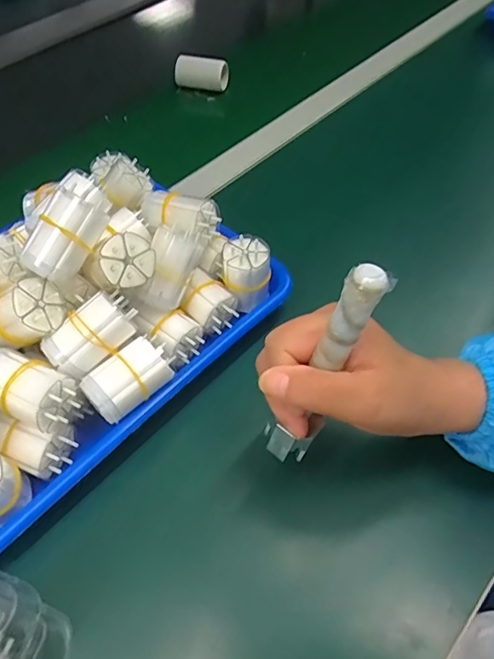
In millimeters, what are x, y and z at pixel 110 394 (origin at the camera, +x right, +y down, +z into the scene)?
(-92, 44, 341)

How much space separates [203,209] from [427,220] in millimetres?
869

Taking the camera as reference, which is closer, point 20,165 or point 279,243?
point 279,243

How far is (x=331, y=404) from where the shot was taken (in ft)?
0.848

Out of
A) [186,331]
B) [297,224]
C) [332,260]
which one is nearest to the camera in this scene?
[186,331]

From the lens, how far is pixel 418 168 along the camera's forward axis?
96.2 centimetres

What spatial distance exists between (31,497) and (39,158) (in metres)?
1.843

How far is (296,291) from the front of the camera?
52.75 inches

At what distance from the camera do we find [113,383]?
0.343 m

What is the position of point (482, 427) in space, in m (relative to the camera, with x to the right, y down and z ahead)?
(0.146, 0.061, 0.315)

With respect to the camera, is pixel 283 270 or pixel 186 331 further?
pixel 283 270

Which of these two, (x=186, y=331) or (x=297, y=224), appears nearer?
(x=186, y=331)

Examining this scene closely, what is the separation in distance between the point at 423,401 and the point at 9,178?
75.78 inches

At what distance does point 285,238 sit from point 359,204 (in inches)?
7.39

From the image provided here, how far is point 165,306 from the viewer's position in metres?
0.390

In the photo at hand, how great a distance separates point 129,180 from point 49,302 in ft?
0.482

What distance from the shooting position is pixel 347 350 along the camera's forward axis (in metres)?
0.255

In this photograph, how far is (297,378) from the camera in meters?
0.261

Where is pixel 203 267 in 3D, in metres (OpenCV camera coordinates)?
(-0.038, -0.054, 0.445)

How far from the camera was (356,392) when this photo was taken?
0.851ft

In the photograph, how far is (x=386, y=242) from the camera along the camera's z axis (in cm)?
118.0

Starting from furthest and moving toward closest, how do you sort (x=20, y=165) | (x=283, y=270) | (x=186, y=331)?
(x=20, y=165) → (x=283, y=270) → (x=186, y=331)

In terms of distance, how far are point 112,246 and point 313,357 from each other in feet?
0.540
